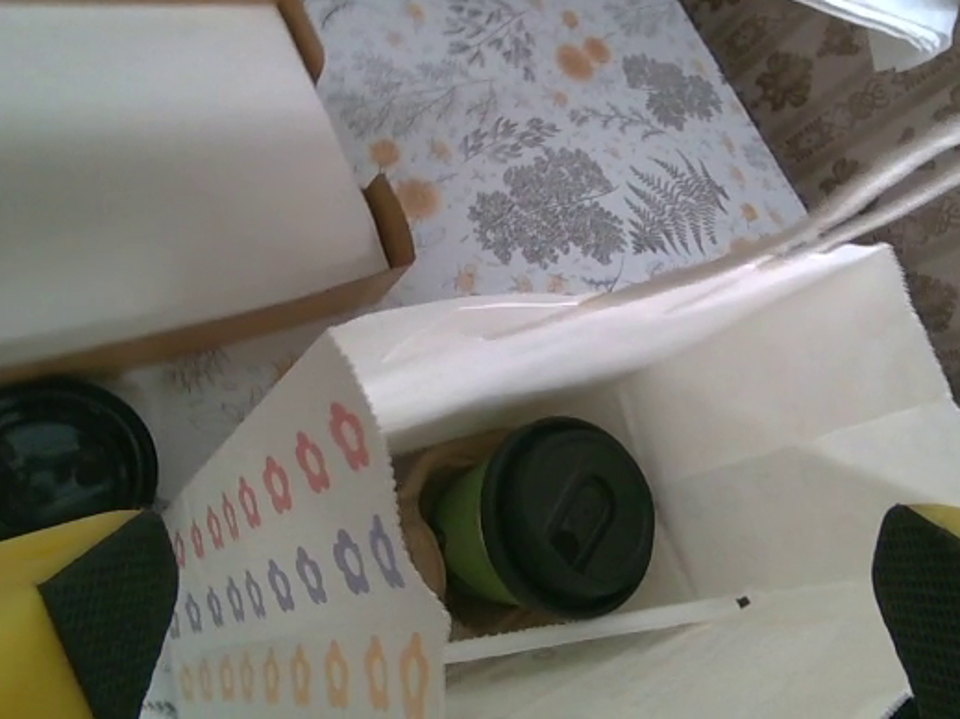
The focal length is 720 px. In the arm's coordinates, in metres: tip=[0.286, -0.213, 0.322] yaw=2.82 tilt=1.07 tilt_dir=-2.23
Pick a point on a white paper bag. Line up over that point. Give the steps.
White paper bag: pixel (781, 426)
Going straight down, the gripper lands at: (282, 620)
Gap right in the picture ≈ 0.179 m
Gap up in the picture ≈ 0.073 m
Picture right, in the arm's axes = (cos(yaw), sin(yaw)) = (cos(2.82), sin(2.82)) = (-0.949, 0.316)
Picture up, in the arm's axes = (-sin(yaw), cos(yaw)) = (-0.316, -0.949)
Move = gap right × picture right + gap up × picture up = 0.179 × (-0.949, 0.316) + 0.073 × (-0.316, -0.949) = (-0.193, -0.013) m
New position = tip + move = (0.286, -0.213) + (-0.193, -0.013) = (0.093, -0.226) m
Distance to move = √((-0.193)² + (-0.013)²) = 0.193 m
Lined up before the move (within 0.02 m)? 0.193 ≥ 0.02, so no
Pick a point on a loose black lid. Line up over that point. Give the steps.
Loose black lid: pixel (21, 463)
Going straight down, the gripper lands at: (282, 620)
Gap right in the picture ≈ -0.081 m
Gap up in the picture ≈ 0.070 m
Picture right, in the arm's axes = (cos(yaw), sin(yaw)) = (cos(2.82), sin(2.82)) = (-0.949, 0.316)
Picture up, in the arm's axes = (-sin(yaw), cos(yaw)) = (-0.316, -0.949)
Move = gap right × picture right + gap up × picture up = -0.081 × (-0.949, 0.316) + 0.070 × (-0.316, -0.949) = (0.055, -0.092) m
New position = tip + move = (0.286, -0.213) + (0.055, -0.092) = (0.341, -0.305) m
Distance to move = √(0.055² + (-0.092)²) = 0.107 m
Lined up before the move (within 0.02 m)? 0.107 ≥ 0.02, so no
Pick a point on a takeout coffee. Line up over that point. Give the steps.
Takeout coffee: pixel (552, 516)
Going straight down, the gripper lands at: (282, 620)
Gap right in the picture ≈ 0.123 m
Gap up in the picture ≈ 0.049 m
Picture right, in the arm's axes = (cos(yaw), sin(yaw)) = (cos(2.82), sin(2.82)) = (-0.949, 0.316)
Picture up, in the arm's axes = (-sin(yaw), cos(yaw)) = (-0.316, -0.949)
Move = gap right × picture right + gap up × picture up = 0.123 × (-0.949, 0.316) + 0.049 × (-0.316, -0.949) = (-0.132, -0.008) m
New position = tip + move = (0.286, -0.213) + (-0.132, -0.008) = (0.154, -0.221) m
Distance to move = √((-0.132)² + (-0.008)²) = 0.132 m
Lined up before the move (within 0.02 m)? 0.132 ≥ 0.02, so no
